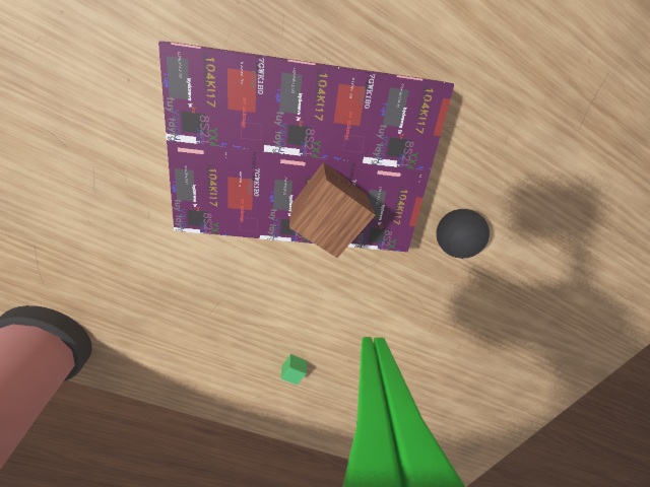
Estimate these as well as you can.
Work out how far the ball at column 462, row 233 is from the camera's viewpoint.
About 28.0 centimetres from the camera.
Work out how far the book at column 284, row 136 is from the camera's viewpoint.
About 24.6 centimetres from the camera.
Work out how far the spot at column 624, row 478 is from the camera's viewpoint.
About 184.6 centimetres from the camera.
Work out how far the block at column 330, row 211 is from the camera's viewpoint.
About 23.0 centimetres from the camera.
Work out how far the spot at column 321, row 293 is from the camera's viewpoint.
About 35.0 centimetres from the camera.
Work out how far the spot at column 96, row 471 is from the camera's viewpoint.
About 159.1 centimetres from the camera.
